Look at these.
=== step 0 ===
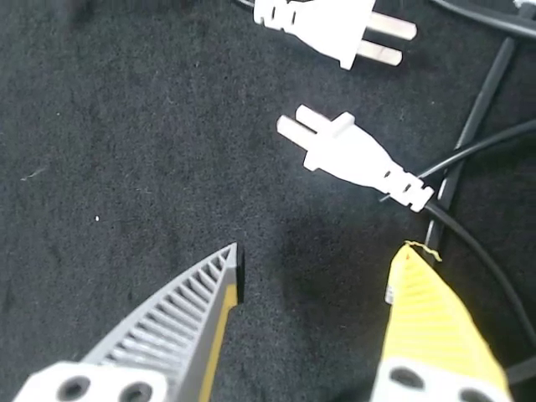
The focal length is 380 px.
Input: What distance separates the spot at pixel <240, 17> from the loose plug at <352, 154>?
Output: 8 cm.
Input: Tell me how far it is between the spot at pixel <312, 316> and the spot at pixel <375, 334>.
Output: 2 cm.
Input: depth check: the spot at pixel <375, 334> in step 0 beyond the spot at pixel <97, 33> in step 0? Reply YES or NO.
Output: NO.
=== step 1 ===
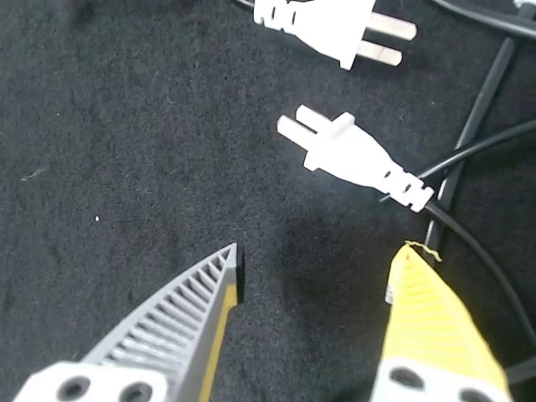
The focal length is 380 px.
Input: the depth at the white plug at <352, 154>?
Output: 12 cm.
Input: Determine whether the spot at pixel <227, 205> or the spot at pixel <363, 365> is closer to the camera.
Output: The spot at pixel <363, 365>.
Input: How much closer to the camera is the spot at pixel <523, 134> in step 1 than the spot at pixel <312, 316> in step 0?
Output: 2 cm.
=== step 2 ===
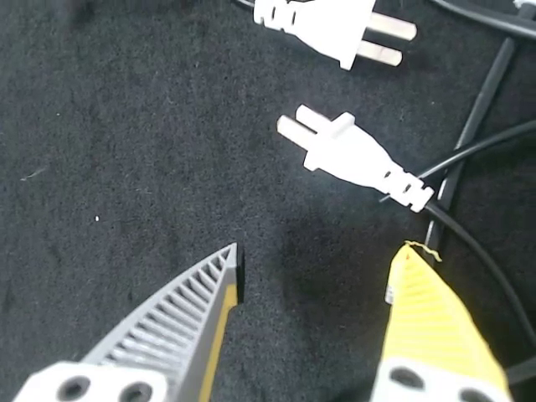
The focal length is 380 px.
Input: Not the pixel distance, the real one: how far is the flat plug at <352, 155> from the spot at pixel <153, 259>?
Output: 9 cm.
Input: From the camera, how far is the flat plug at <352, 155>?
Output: 12 cm.
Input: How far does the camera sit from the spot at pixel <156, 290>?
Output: 16 cm.
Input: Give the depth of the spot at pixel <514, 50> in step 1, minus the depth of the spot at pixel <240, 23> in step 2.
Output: -4 cm.
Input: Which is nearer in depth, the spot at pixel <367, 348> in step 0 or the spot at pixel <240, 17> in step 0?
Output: The spot at pixel <367, 348> in step 0.
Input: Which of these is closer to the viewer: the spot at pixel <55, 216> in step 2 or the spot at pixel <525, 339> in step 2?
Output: The spot at pixel <525, 339> in step 2.
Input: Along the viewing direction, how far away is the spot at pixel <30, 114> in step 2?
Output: 19 cm.
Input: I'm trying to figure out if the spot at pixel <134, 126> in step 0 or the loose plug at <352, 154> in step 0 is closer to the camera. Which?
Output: The loose plug at <352, 154> in step 0.
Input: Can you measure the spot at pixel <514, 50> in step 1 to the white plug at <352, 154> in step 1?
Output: 6 cm.
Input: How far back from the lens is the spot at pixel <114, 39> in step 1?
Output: 18 cm.
